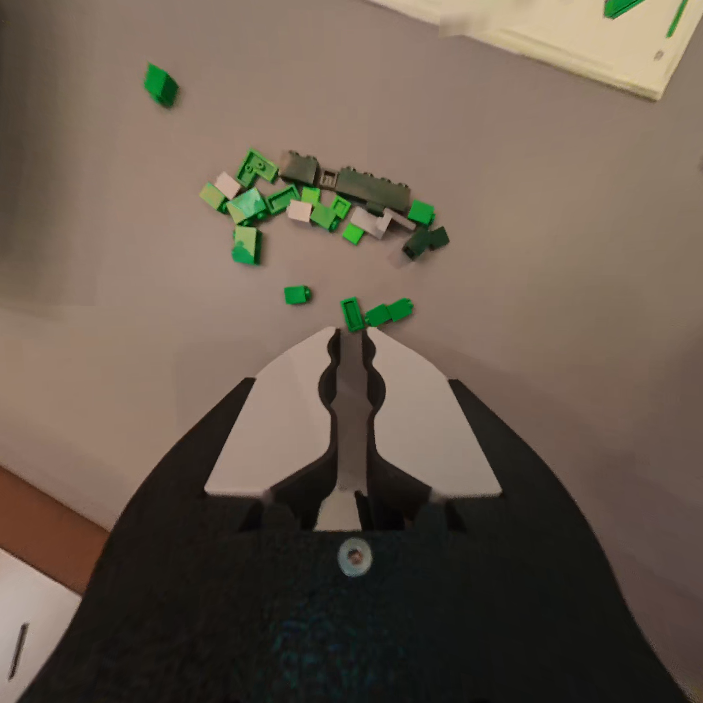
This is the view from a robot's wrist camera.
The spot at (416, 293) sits 14.3 centimetres from the camera.
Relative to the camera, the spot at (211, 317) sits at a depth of 15.1 centimetres.
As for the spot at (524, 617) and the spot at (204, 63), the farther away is the spot at (204, 63).
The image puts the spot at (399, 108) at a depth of 12.9 centimetres.
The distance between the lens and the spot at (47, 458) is 17.0 centimetres.
